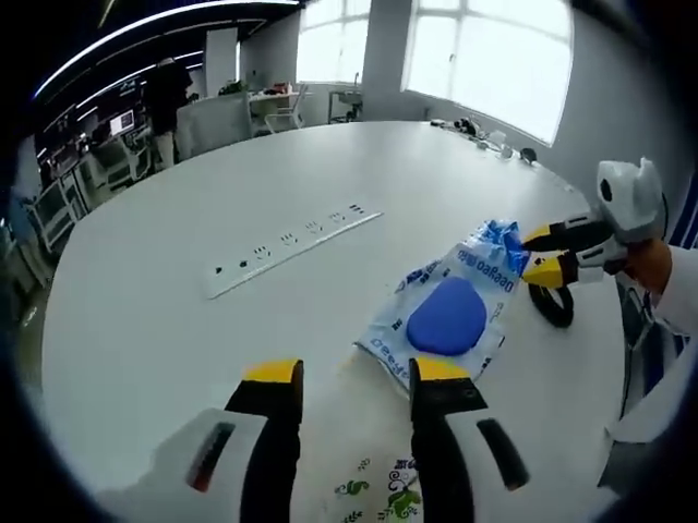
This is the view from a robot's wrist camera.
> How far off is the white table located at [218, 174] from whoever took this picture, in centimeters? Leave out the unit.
44.9
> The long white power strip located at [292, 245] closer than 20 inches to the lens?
yes
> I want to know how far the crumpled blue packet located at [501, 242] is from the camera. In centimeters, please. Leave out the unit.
28.7
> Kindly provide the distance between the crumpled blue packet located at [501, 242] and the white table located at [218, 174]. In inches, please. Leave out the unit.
23.2
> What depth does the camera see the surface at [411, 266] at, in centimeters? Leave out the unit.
29.0
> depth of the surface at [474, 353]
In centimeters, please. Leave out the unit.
19.6
